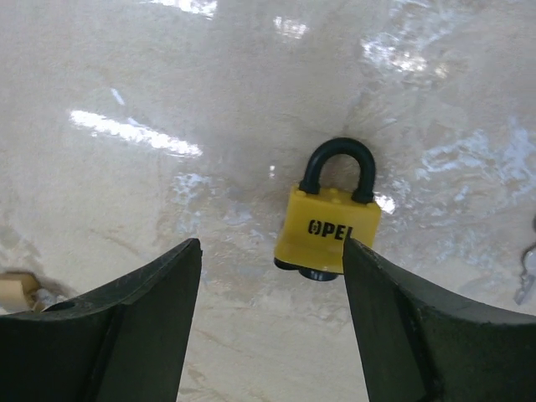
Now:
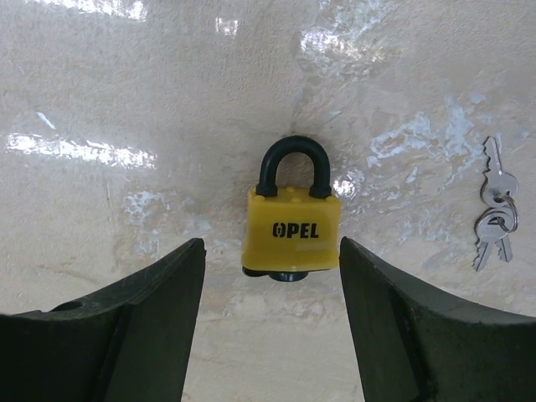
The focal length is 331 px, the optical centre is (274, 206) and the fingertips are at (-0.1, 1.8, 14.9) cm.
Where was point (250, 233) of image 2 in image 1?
[287, 226]
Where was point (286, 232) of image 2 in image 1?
[321, 230]
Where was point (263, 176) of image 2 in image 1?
[308, 173]
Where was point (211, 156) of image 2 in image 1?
[261, 148]
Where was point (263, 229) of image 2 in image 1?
[299, 224]
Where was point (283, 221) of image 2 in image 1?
[320, 219]
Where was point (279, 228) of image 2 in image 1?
[315, 225]
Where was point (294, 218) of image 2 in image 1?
[331, 218]
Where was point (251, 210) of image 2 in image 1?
[291, 204]
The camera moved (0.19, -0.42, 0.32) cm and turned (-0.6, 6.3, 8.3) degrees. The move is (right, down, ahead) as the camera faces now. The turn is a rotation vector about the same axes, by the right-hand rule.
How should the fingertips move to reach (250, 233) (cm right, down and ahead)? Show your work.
In image 1: (287, 226)
Lens distortion: small
With the camera's turn undone = (287, 226) rotated by (0.6, -6.3, -8.3) degrees = (253, 223)
Shift in y = 223 − 233 = -10 px
Pixels from centre = 223 − 206 = 17 px
Depth = (focal length × move down − pixels from centre × move ahead) ÷ shift = (331 × (-0.42) − 17 × 0.32) ÷ (-10) = (-139.02 − 5.44) ÷ (-10) = -144.46 ÷ (-10) = 14.4 cm
Right of the camera = (x − centre x) × depth ÷ focal length = (250 − 274) × 14.4 ÷ 331 = -1.0 cm
Down from the camera = (y − centre y) × depth ÷ focal length = (233 − 206) × 14.4 ÷ 331 = 1.2 cm
Offset = (right, down, depth) − fingertips = (-1.0, 1.2, 14.4) − (-0.1, 1.8, 14.9) = (-0.9, -0.6, -0.5) cm
Would closing now pinch that exact spot? yes
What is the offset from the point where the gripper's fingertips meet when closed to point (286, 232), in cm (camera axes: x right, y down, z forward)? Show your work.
In image 1: (321, 230)
Lens distortion: small
With the camera's turn undone = (321, 230) rotated by (0.6, -6.3, -8.3) degrees = (287, 222)
Shift in y = 222 − 232 = -10 px
Pixels from centre = 222 − 206 = 16 px
Depth = (focal length × move down − pixels from centre × move ahead) ÷ shift = (331 × (-0.42) − 16 × 0.32) ÷ (-10) = (-139.02 − 5.12) ÷ (-10) = -144.14 ÷ (-10) = 14.4 cm
Right of the camera = (x − centre x) × depth ÷ focal length = (286 − 274) × 14.4 ÷ 331 = 0.5 cm
Down from the camera = (y − centre y) × depth ÷ focal length = (232 − 206) × 14.4 ÷ 331 = 1.1 cm
Offset = (right, down, depth) − fingertips = (0.5, 1.1, 14.4) − (-0.1, 1.8, 14.9) = (0.6, -0.7, -0.5) cm
Would closing now pinch that exact spot? yes
